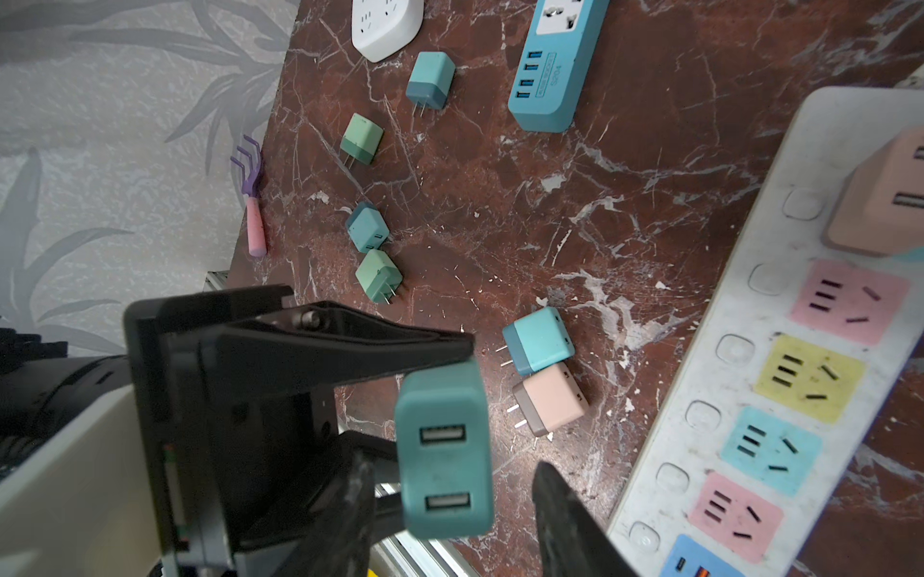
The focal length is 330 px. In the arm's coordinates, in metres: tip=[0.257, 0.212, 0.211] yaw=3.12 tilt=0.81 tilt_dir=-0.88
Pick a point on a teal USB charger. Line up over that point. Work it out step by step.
Teal USB charger: at (443, 450)
Going straight down, the gripper lands at: (445, 476)
Offset right in the image ~ 0.004 m
Offset up in the image ~ 0.009 m
Image right, in the arm's axes = (cos(yaw), sin(yaw)) = (cos(3.12), sin(3.12)) = (-1.000, 0.022)
Image up, in the arm's axes = (-sin(yaw), cos(yaw)) = (-0.022, -1.000)
Move = offset right * image right + offset up * image up = 0.004 * (-1.000, 0.022) + 0.009 * (-0.022, -1.000) = (-0.004, -0.009) m
Goal = tip + move = (0.257, 0.212) + (-0.004, -0.009) = (0.253, 0.203) m
Length of the move = sqrt((-0.004)**2 + (-0.009)**2) = 0.010 m
Lined up to begin with (within 0.02 m)? 0.010 < 0.02, so yes
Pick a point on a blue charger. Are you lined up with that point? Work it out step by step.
Blue charger: at (537, 340)
Going straight down, the gripper lands at: (445, 476)
Offset right in the image ~ -0.033 m (measured in the arm's xy plane; from this camera angle, the point appears right of the landing spot)
Offset up in the image ~ 0.032 m
Image right, in the arm's axes = (cos(yaw), sin(yaw)) = (cos(3.12), sin(3.12)) = (-1.000, 0.022)
Image up, in the arm's axes = (-sin(yaw), cos(yaw)) = (-0.022, -1.000)
Move = offset right * image right + offset up * image up = -0.033 * (-1.000, 0.022) + 0.032 * (-0.022, -1.000) = (0.032, -0.033) m
Goal = tip + move = (0.257, 0.212) + (0.032, -0.033) = (0.289, 0.179) m
Length of the move = sqrt(0.032**2 + (-0.033)**2) = 0.046 m
Lined up (within 0.02 m)? 0.046 >= 0.02, so no
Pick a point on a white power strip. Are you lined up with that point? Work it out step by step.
White power strip: at (739, 316)
Going straight down, the gripper lands at: (445, 476)
Offset right in the image ~ 0.091 m
Offset up in the image ~ 0.047 m
Image right, in the arm's axes = (cos(yaw), sin(yaw)) = (cos(3.12), sin(3.12)) = (-1.000, 0.022)
Image up, in the arm's axes = (-sin(yaw), cos(yaw)) = (-0.022, -1.000)
Move = offset right * image right + offset up * image up = 0.091 * (-1.000, 0.022) + 0.047 * (-0.022, -1.000) = (-0.092, -0.045) m
Goal = tip + move = (0.257, 0.212) + (-0.092, -0.045) = (0.165, 0.167) m
Length of the move = sqrt((-0.092)**2 + (-0.045)**2) = 0.102 m
Lined up (within 0.02 m)? 0.102 >= 0.02, so no
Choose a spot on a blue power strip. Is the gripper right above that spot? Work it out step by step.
Blue power strip: at (554, 66)
Going straight down, the gripper lands at: (445, 476)
Offset right in the image ~ -0.007 m (measured in the arm's xy plane; from this camera angle, the point appears right of the landing spot)
Offset up in the image ~ 0.240 m
Image right, in the arm's axes = (cos(yaw), sin(yaw)) = (cos(3.12), sin(3.12)) = (-1.000, 0.022)
Image up, in the arm's axes = (-sin(yaw), cos(yaw)) = (-0.022, -1.000)
Move = offset right * image right + offset up * image up = -0.007 * (-1.000, 0.022) + 0.240 * (-0.022, -1.000) = (0.002, -0.240) m
Goal = tip + move = (0.257, 0.212) + (0.002, -0.240) = (0.259, -0.028) m
Length of the move = sqrt(0.002**2 + (-0.240)**2) = 0.240 m
Lined up (within 0.02 m)? 0.240 >= 0.02, so no
